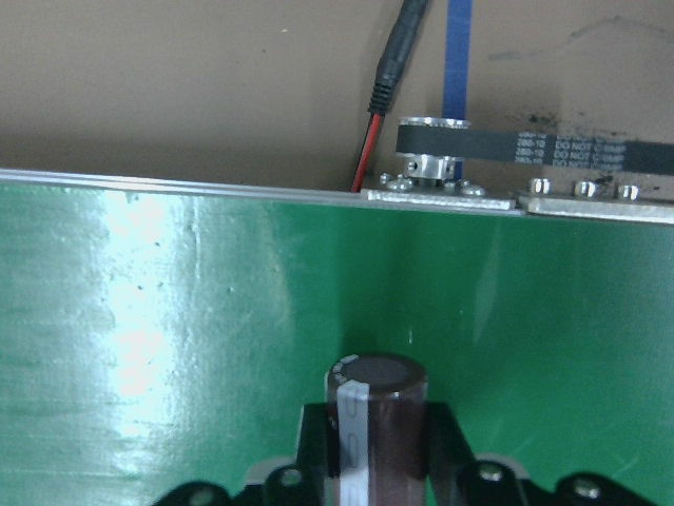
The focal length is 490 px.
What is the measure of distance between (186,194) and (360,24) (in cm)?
11.4

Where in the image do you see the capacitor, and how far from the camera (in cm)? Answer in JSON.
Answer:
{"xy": [378, 421], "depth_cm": 13.0}

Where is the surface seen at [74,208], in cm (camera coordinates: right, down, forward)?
(-9.0, -1.5, 16.7)

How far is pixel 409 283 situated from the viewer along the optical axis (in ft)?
0.564

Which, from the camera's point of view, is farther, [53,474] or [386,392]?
[53,474]

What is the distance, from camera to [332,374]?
141 millimetres

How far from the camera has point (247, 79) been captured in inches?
8.75

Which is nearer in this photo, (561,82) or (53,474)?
(53,474)

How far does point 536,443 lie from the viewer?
184 mm

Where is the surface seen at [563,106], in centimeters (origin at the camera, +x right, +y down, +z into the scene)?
(10.4, -6.7, 22.2)

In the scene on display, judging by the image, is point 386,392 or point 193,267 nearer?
point 386,392

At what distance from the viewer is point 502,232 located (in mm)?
167

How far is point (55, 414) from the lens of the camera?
0.183 metres

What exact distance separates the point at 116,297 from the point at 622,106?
0.757ft

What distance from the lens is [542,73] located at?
0.219 meters

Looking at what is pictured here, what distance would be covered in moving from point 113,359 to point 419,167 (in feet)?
0.440

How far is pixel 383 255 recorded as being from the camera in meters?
0.170

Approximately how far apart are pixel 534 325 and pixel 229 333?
0.110 m
